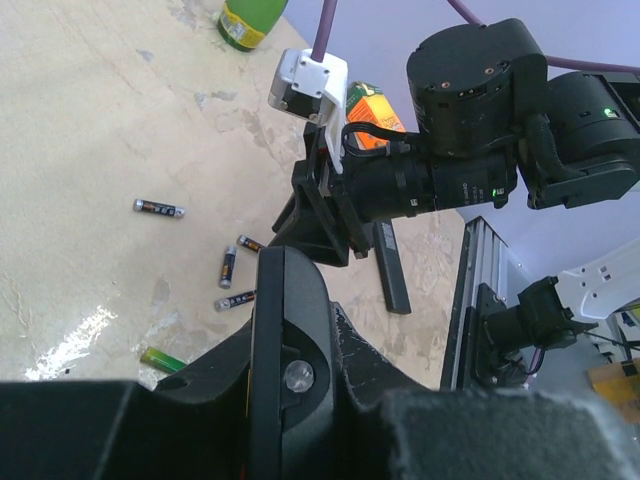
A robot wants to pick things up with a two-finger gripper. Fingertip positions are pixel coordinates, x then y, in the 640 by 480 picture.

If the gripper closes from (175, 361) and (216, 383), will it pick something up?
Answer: No

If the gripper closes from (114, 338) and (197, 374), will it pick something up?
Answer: Yes

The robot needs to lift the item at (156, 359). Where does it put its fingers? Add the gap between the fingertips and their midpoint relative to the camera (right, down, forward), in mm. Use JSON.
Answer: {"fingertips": [[146, 380], [165, 341]], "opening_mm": 32, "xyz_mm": [-127, 87, 289]}

